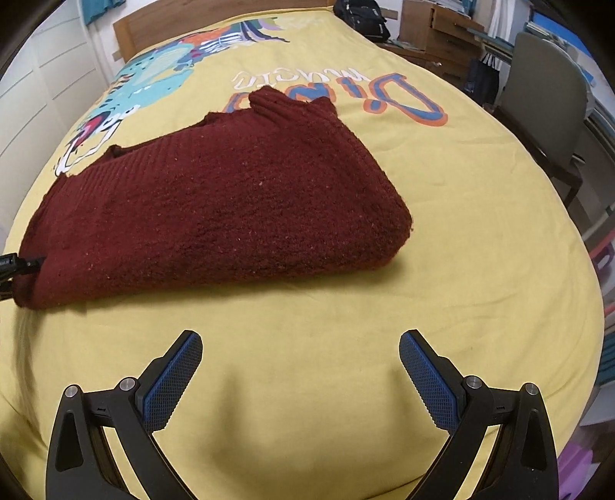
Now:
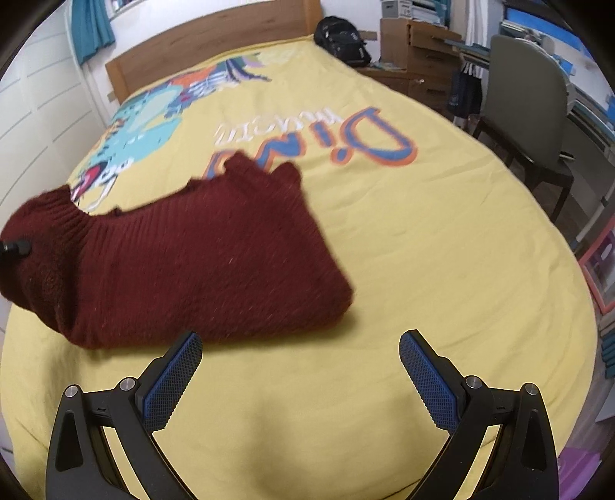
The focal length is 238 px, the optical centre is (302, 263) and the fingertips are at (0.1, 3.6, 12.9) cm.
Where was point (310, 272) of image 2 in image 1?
[362, 197]
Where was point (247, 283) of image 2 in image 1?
[282, 209]
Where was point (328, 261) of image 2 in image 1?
[383, 186]
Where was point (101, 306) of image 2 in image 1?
[88, 247]
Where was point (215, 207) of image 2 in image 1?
[238, 133]
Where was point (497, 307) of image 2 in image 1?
[527, 273]
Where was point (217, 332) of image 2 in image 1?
[240, 266]
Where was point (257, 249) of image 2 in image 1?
[294, 172]
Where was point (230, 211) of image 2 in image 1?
[257, 137]
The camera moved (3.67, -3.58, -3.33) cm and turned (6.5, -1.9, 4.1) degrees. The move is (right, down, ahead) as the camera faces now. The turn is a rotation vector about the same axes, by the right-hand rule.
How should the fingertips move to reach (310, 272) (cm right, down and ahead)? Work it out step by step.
In image 1: (362, 197)
Lens distortion: small
Without the rotation = (362, 197) rotated by (-6.5, 1.9, -4.1) degrees = (365, 221)
Parallax in x = 365 − 310 = 55 px
Pixels from centre = 365 − 302 = 63 px
Depth = (focal length × move right − pixels from centre × move ahead) / parallax = (238 × 3.67 − 63 × (-3.33)) / 55 = (873.46 − (-209.79)) / 55 = 1083.25 / 55 = 19.7 cm
Right of the camera = (x − centre x) × depth / focal length = (310 − 302) × 19.7 / 238 = 0.7 cm
Down from the camera = (y − centre y) × depth / focal length = (272 − 263) × 19.7 / 238 = 0.7 cm
Offset = (right, down, depth) − fingertips = (0.7, 0.7, 19.7) − (0.1, 3.6, 12.9) = (0.6, -2.9, 6.8) cm
Between the fingers? no
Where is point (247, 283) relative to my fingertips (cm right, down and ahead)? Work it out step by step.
In image 1: (282, 209)
Lens distortion: small
Without the rotation = (282, 209) rotated by (-6.5, 1.9, -4.1) degrees = (287, 238)
Parallax in y = 238 − 283 = -45 px
Pixels from centre = 238 − 263 = -25 px
Depth = (focal length × move down − pixels from centre × move ahead) / parallax = (238 × (-3.58) − (-25) × (-3.33)) / (-45) = (-852.04 − 83.25) / (-45) = -935.29 / (-45) = 20.8 cm
Right of the camera = (x − centre x) × depth / focal length = (247 − 302) × 20.8 / 238 = -4.8 cm
Down from the camera = (y − centre y) × depth / focal length = (283 − 263) × 20.8 / 238 = 1.7 cm
Offset = (right, down, depth) − fingertips = (-4.8, 1.7, 20.8) − (0.1, 3.6, 12.9) = (-4.9, -1.9, 7.9) cm
Between the fingers? no
